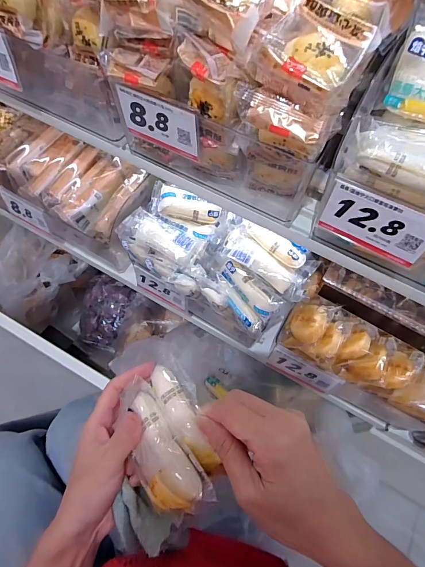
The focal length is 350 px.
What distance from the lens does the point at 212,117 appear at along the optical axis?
1.086ft

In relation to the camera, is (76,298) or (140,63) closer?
(140,63)

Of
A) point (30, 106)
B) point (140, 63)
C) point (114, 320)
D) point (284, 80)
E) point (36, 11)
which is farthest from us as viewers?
point (114, 320)

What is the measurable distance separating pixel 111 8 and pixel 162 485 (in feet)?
1.356

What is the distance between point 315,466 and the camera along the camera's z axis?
245 millimetres

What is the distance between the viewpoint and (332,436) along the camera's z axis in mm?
560

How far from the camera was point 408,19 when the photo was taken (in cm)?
31.3

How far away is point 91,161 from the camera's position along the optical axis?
60.4cm

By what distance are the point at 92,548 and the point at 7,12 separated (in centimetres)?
53.6

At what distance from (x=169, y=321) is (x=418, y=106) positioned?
559 millimetres

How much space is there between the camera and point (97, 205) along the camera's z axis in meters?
0.565

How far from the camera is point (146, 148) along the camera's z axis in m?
0.427

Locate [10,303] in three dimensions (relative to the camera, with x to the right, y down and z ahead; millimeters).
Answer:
(-423, 43, 725)

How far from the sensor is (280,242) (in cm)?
45.1

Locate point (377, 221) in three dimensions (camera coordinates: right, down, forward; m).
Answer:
(0.150, -0.056, 0.314)

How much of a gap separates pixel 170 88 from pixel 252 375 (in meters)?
0.519

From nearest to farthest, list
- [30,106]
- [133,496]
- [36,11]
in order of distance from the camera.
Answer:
[133,496] < [36,11] < [30,106]

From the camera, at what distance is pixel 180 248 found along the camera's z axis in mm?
469

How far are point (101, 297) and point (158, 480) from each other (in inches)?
26.67

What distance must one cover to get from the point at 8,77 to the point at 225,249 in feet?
1.112

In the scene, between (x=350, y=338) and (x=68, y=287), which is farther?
(x=68, y=287)

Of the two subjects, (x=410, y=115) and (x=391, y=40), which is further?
(x=410, y=115)

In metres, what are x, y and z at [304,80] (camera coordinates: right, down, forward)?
(0.067, -0.149, 0.254)
